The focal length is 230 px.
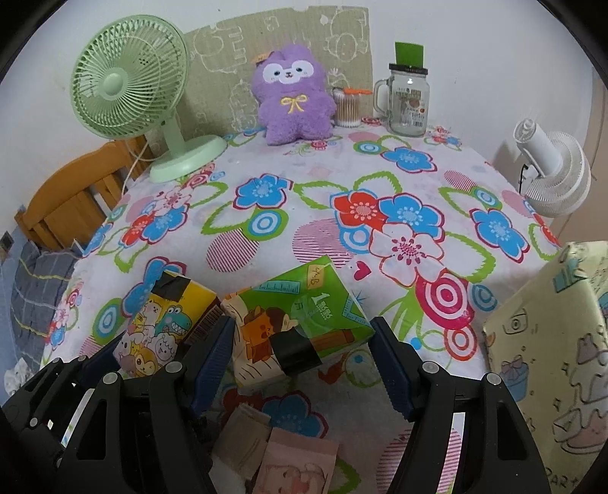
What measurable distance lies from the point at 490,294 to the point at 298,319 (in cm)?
16.2

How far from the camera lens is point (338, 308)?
11.1 cm

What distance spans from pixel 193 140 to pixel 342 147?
31.6cm

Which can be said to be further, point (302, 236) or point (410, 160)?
point (410, 160)

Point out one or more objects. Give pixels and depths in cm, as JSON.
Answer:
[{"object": "green tissue pack", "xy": [300, 319], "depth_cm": 11.4}]

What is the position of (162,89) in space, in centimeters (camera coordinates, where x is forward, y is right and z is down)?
(22.2, -19.8, -24.3)

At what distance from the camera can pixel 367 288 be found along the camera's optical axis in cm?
17.1

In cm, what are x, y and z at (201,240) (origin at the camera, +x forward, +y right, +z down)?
(23.2, -10.7, -2.1)

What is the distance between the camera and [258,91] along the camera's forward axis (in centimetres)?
33.9

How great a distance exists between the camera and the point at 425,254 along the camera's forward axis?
18.4 cm

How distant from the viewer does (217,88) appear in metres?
0.385

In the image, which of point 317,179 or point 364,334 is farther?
point 317,179

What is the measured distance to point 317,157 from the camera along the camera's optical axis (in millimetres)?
322

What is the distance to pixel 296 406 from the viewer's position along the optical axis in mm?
123

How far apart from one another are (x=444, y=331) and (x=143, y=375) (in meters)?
0.194

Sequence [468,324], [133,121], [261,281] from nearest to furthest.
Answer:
[468,324] → [261,281] → [133,121]

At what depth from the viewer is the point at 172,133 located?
346mm

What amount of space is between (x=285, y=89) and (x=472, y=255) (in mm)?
364
